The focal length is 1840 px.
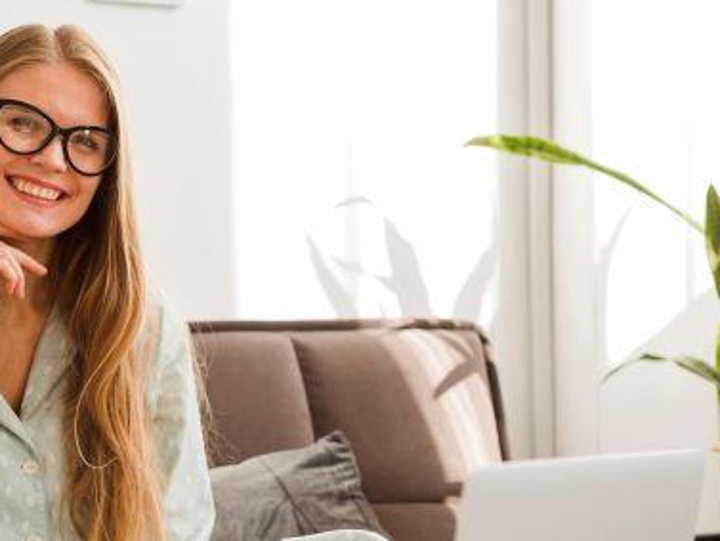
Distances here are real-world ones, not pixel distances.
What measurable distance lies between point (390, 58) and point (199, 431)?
1.25m

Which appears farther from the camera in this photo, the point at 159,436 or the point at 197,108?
the point at 197,108

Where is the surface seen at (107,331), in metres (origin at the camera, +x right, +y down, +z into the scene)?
(-0.30, 0.07, 2.18)

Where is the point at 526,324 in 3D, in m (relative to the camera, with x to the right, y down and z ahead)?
(0.31, 0.10, 3.49)

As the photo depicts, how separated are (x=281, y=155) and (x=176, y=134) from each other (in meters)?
0.20

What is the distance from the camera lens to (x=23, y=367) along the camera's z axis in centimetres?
222

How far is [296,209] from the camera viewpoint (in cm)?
325

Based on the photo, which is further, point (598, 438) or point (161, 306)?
point (598, 438)

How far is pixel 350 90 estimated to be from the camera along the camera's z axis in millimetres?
3320

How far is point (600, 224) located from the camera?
338 cm

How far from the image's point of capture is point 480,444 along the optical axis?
2.90m

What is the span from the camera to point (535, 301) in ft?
11.4

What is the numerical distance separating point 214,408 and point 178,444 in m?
0.50

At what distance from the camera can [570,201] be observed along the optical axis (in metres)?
3.45

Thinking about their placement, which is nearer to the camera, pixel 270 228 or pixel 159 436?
pixel 159 436

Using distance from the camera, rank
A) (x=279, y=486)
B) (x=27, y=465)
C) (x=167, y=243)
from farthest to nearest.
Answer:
(x=167, y=243) > (x=279, y=486) > (x=27, y=465)

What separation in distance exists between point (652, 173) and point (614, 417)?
1.45ft

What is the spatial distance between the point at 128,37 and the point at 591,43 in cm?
86

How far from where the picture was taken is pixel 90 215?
2.28 metres

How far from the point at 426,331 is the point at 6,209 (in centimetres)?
100

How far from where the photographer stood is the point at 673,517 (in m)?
1.37

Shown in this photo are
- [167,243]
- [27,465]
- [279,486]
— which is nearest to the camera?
[27,465]

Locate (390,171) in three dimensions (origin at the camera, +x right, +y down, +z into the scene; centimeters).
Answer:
(5, -18, 334)
